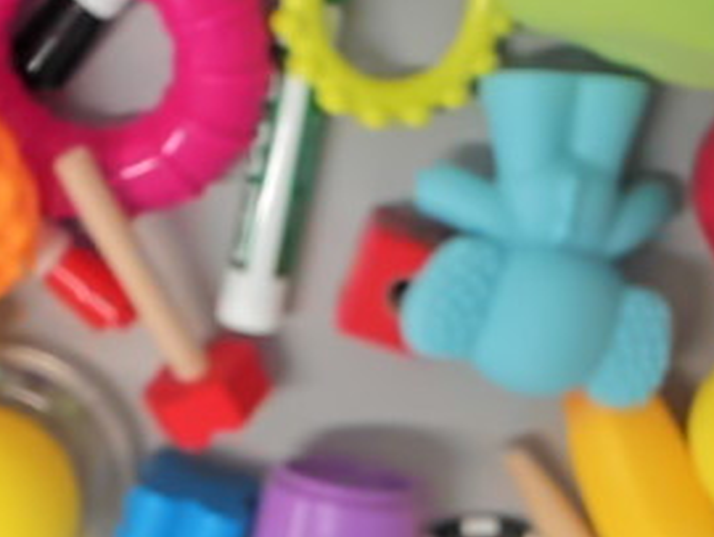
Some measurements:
Estimate the real-world distance between the spot at (456, 345) and the spot at (310, 197). Tell me briefly.
Answer: Estimated: 6.3cm.
camera to the spot at (310, 197) distance pls
Tell me briefly.
Answer: About 40.2cm from the camera.
What's the straight distance from the spot at (133, 326) over to the spot at (601, 165)? Answer in a sentence.
Answer: I get 13.7cm.
Find the distance between the spot at (67, 167) and the camera. Tell me briefly.
Answer: Estimated at 36.6cm.
Estimate the true distance between the spot at (67, 167) and the spot at (186, 443). Tell me briefly.
Answer: About 8.1cm, straight-line.
Give me the depth of the spot at (601, 165). Tell me briefly.
Answer: 37.1cm, roughly.
distance camera the spot at (133, 326)
Tell me briefly.
Answer: Looks like 41.1cm.
